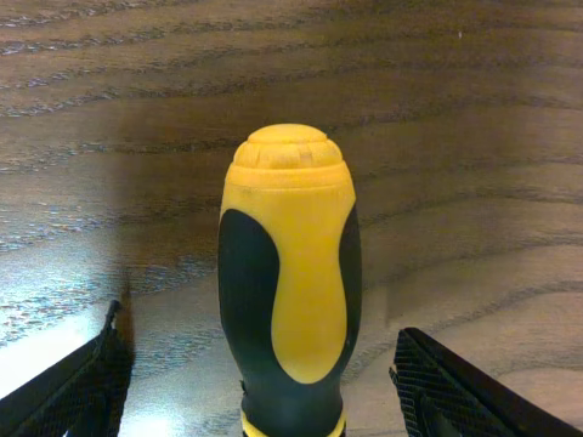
Judging by eye, the yellow-and-black screwdriver handle near (287, 256) is 7 cm from the camera.
Between the point at (232, 197) and the point at (150, 409), the one that comes first in depth is the point at (232, 197).
The estimated distance from the point at (170, 98) to the yellow-and-black screwdriver handle near (287, 256) is 5 cm.
